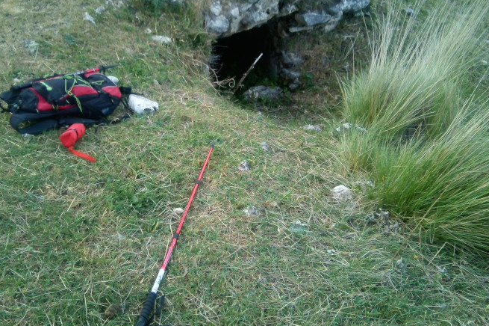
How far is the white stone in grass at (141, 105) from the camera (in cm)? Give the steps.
Edge pixels: (127, 99), (158, 109)
Real size ≈ 30.8 cm
Size in the image = √((158 − 127)² + (109 − 99)²) = 33 px
Focal length ≈ 410 px
Distance from the camera = focal length × real size ÷ size in the image = 410 × 30.8 ÷ 33 = 382.7 cm
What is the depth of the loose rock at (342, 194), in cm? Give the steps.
Edge pixels: (331, 193), (352, 193)
Real size ≈ 17.3 cm
Size in the image = 352 − 331 = 21 px
Distance from the camera = focal length × real size ÷ size in the image = 410 × 17.3 ÷ 21 = 337.8 cm
